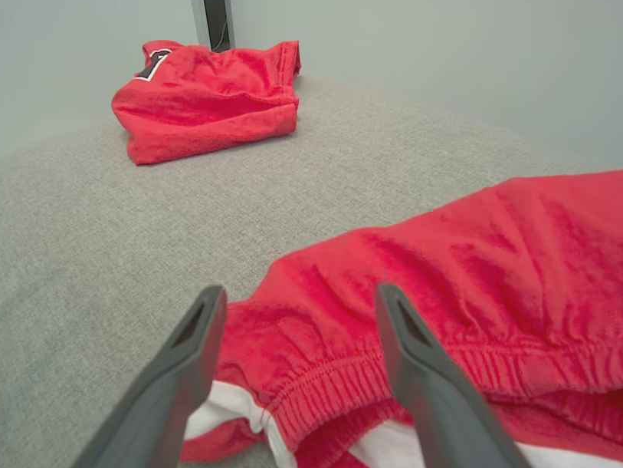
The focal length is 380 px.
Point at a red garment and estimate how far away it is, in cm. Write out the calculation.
Position in the image: (209, 100)
Opposite edges: (112, 102), (298, 102)
Span in the image = 298 - 112 = 186 px
Actual span: about 16.9 cm
Distance from the camera = focal length * actual span / span in the image = 380 * 16.9 / 186 = 34.5 cm
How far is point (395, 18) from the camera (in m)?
0.675
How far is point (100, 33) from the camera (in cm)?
69.5
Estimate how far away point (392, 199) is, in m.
0.263
